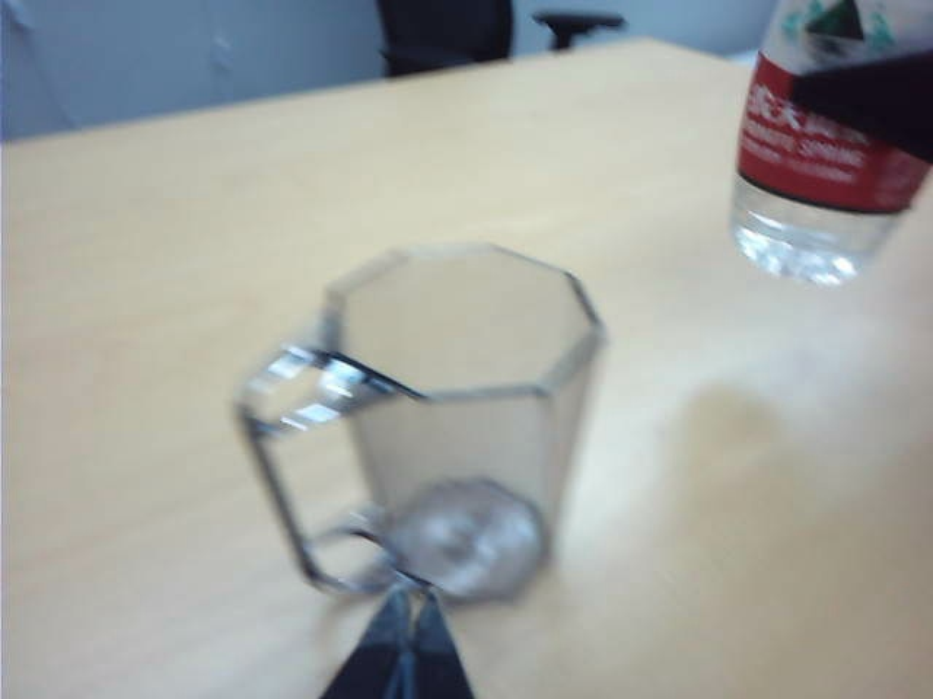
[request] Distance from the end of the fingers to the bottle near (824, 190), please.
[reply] I estimate 25.7 cm.
